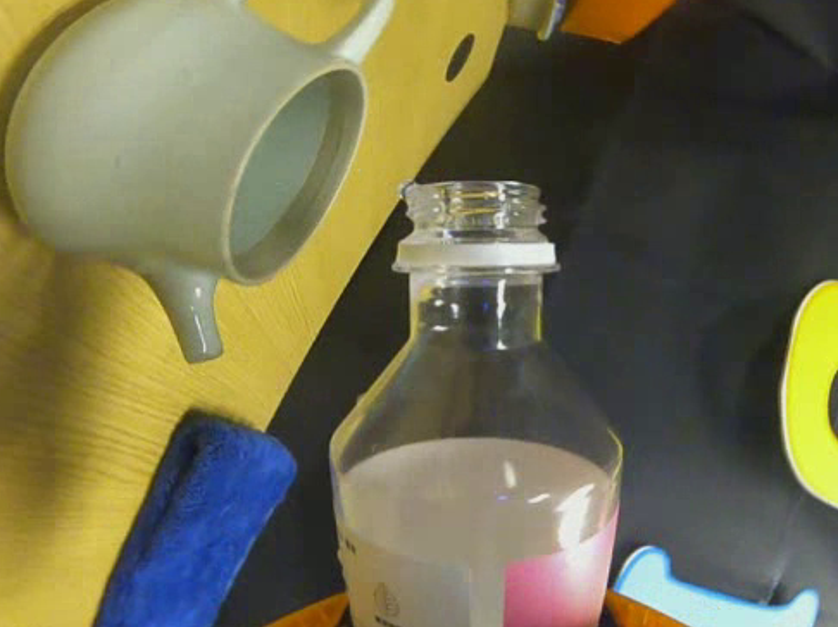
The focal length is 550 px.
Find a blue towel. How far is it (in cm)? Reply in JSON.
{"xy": [228, 465], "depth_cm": 30.1}
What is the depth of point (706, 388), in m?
0.517
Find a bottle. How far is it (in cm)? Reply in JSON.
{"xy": [473, 445], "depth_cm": 9.1}
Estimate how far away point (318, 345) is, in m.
0.474
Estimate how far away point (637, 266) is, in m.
0.532
